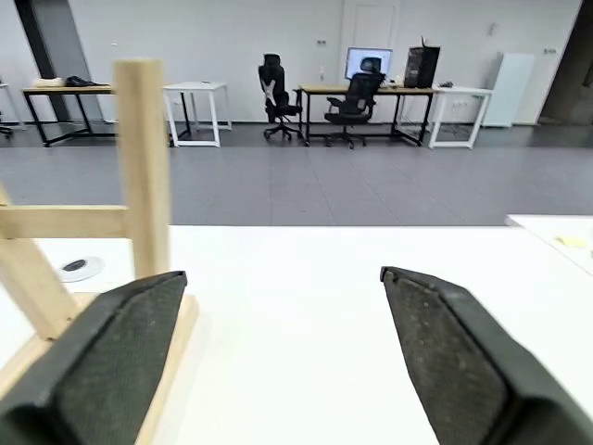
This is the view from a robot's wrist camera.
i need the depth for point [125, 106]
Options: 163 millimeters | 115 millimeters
163 millimeters
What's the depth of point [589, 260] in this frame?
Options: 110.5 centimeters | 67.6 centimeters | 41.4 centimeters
41.4 centimeters
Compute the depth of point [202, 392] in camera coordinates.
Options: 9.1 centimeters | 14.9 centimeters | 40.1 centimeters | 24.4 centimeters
24.4 centimeters
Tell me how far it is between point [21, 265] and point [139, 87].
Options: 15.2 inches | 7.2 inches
7.2 inches
